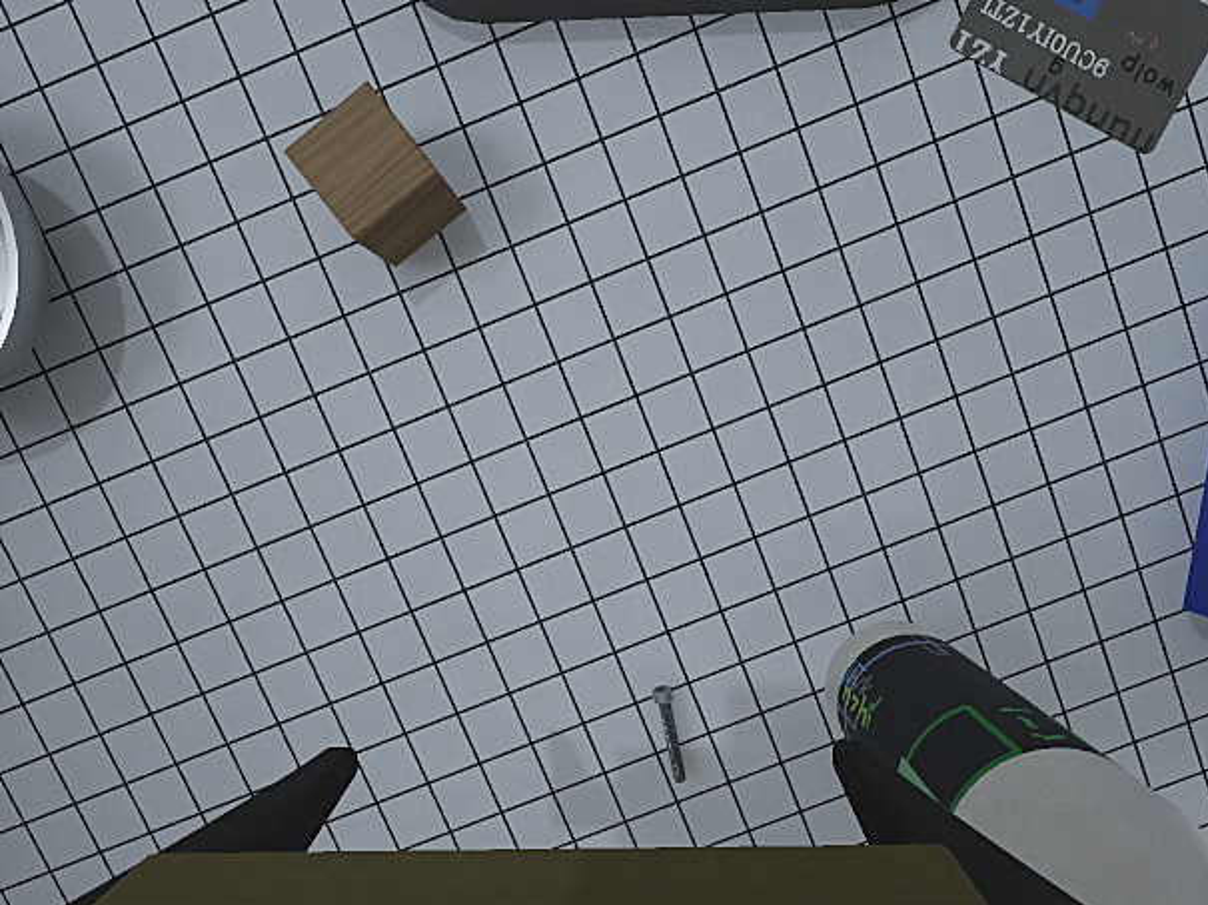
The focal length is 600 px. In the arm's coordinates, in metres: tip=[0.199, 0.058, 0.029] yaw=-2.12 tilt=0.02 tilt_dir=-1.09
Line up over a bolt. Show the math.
Bolt: pixel (669, 730)
Where the gripper would land: (615, 589)
Error right in the image: about 0.021 m
Error up in the image: about -0.056 m
Image right, in the arm's axes = (cos(yaw), sin(yaw)) = (cos(-2.12), sin(-2.12)) = (-0.522, -0.853)
Image up, in the arm's axes = (-sin(yaw), cos(yaw)) = (0.853, -0.522)
Move = error right * image right + error up * image up = 0.021 * (-0.522, -0.853) + (-0.056) * (0.853, -0.522) = (-0.059, 0.011) m
Target = tip + move = (0.199, 0.058) + (-0.059, 0.011) = (0.140, 0.069) m
Distance to move = sqrt((-0.059)^2 + 0.011^2) = 0.060 m
Lined up before the move (within 0.02 m)? 0.060 >= 0.02, so no
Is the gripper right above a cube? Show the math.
Cube: pixel (374, 176)
Where the gripper would land: (615, 589)
Error right in the image: about -0.071 m
Error up in the image: about 0.143 m
Image right, in the arm's axes = (cos(yaw), sin(yaw)) = (cos(-2.12), sin(-2.12)) = (-0.522, -0.853)
Image up, in the arm's axes = (-sin(yaw), cos(yaw)) = (0.853, -0.522)
Move = error right * image right + error up * image up = -0.071 * (-0.522, -0.853) + 0.143 * (0.853, -0.522) = (0.159, -0.014) m
Target = tip + move = (0.199, 0.058) + (0.159, -0.014) = (0.358, 0.044) m
Distance to move = sqrt(0.159^2 + (-0.014)^2) = 0.160 m
Lined up (within 0.02 m)? 0.160 >= 0.02, so no
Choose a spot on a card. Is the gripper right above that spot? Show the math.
Card: pixel (1095, 56)
Where the gripper would land: (615, 589)
Error right in the image: about 0.179 m
Error up in the image: about 0.195 m
Image right, in the arm's axes = (cos(yaw), sin(yaw)) = (cos(-2.12), sin(-2.12)) = (-0.522, -0.853)
Image up, in the arm's axes = (-sin(yaw), cos(yaw)) = (0.853, -0.522)
Move = error right * image right + error up * image up = 0.179 * (-0.522, -0.853) + 0.195 * (0.853, -0.522) = (0.073, -0.254) m
Target = tip + move = (0.199, 0.058) + (0.073, -0.254) = (0.272, -0.196) m
Distance to move = sqrt(0.073^2 + (-0.254)^2) = 0.264 m
Lined up (within 0.02 m)? 0.264 >= 0.02, so no
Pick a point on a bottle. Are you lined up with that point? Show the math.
Bottle: pixel (1041, 796)
Where the gripper would land: (615, 589)
Error right in the image: about 0.098 m
Error up in the image: about -0.019 m
Image right, in the arm's axes = (cos(yaw), sin(yaw)) = (cos(-2.12), sin(-2.12)) = (-0.522, -0.853)
Image up, in the arm's axes = (-sin(yaw), cos(yaw)) = (0.853, -0.522)
Move = error right * image right + error up * image up = 0.098 * (-0.522, -0.853) + (-0.019) * (0.853, -0.522) = (-0.067, -0.074) m
Target = tip + move = (0.199, 0.058) + (-0.067, -0.074) = (0.132, -0.016) m
Distance to move = sqrt((-0.067)^2 + (-0.074)^2) = 0.100 m
Lined up (within 0.02 m)? 0.100 >= 0.02, so no
